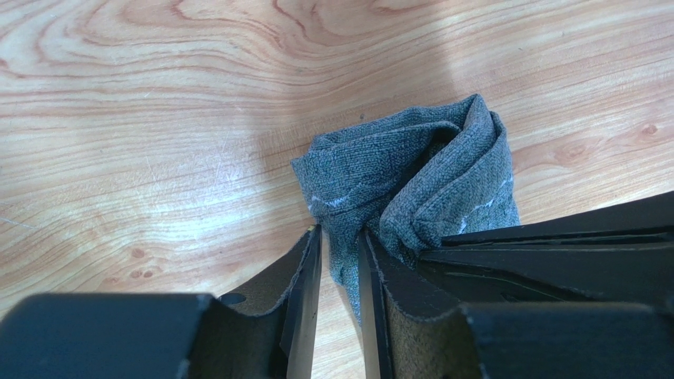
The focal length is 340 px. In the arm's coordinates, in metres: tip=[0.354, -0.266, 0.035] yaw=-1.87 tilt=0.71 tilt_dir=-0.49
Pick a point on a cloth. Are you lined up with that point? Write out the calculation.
Cloth: at (408, 167)
Where the gripper would land, going straight down: (340, 236)
Offset right in the picture ≈ 0.025 m
Offset up in the picture ≈ 0.031 m
Picture right, in the arm's axes = (cos(yaw), sin(yaw)) = (cos(-1.87), sin(-1.87)) = (-0.295, -0.956)
Picture up, in the arm's axes = (-sin(yaw), cos(yaw)) = (0.956, -0.295)
Move = offset right × picture right + offset up × picture up = 0.025 × (-0.295, -0.956) + 0.031 × (0.956, -0.295) = (0.022, -0.033) m
Goal = tip + move = (0.354, -0.266) + (0.022, -0.033) = (0.376, -0.299) m
Distance to move = √(0.022² + (-0.033)²) = 0.040 m
Lined up (within 0.02 m)? 0.040 ≥ 0.02, so no
